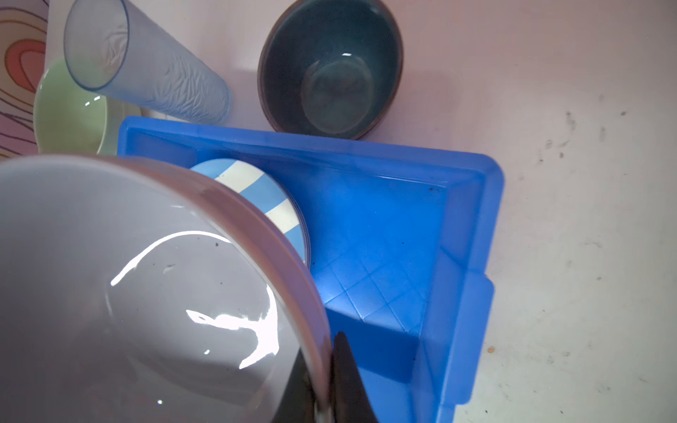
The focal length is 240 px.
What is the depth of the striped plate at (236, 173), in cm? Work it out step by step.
Physical span ≈ 13.8 cm
Edge pixels: (214, 159), (308, 237)
Span in the image = √((308 − 214)² + (237 − 159)²) = 122 px
Distance = focal length × physical span ÷ span in the image = 240 × 13.8 ÷ 122 = 27.1 cm
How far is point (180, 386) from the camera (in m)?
0.134
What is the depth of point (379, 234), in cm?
27.4
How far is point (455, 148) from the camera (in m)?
0.252
